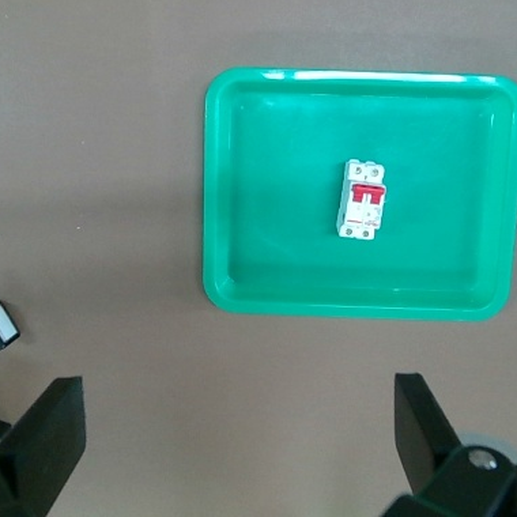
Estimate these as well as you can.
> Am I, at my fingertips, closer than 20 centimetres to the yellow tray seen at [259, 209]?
I can't answer that: there isn't a yellow tray in the photo.
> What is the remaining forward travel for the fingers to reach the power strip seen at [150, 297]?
I can't find the power strip in this picture.
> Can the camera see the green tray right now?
Yes
